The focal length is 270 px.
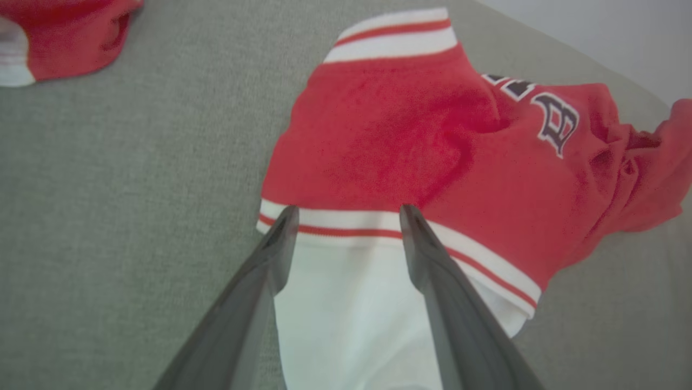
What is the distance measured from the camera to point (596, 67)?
382 mm

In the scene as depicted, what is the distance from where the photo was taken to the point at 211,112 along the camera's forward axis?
0.464 ft

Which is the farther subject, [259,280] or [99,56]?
[99,56]

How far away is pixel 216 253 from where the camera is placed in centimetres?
12.3

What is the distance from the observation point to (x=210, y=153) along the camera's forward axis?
135 mm

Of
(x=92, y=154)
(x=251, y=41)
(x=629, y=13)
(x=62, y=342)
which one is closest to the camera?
(x=62, y=342)

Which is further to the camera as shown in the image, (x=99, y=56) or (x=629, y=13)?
(x=629, y=13)

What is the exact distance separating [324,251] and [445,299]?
73mm

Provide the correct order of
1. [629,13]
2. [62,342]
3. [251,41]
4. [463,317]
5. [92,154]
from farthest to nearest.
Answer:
[629,13]
[251,41]
[92,154]
[62,342]
[463,317]

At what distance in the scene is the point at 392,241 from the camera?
0.444 ft

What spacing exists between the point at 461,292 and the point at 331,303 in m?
0.075

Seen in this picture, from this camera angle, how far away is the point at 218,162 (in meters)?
0.135

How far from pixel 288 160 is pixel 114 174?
0.082m

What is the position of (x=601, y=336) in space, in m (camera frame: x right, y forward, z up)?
(0.188, 0.183, -0.095)

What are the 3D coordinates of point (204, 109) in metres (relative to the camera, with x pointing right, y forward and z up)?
(-0.078, 0.141, 0.054)

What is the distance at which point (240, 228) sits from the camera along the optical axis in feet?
0.423

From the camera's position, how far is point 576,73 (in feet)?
1.080

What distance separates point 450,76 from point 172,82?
0.489 feet

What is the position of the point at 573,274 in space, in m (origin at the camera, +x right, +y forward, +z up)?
(0.169, 0.189, -0.050)

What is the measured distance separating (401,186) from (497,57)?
0.734 feet

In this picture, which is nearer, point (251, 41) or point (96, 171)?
point (96, 171)

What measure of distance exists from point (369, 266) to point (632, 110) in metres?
0.492

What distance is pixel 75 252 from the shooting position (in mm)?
107
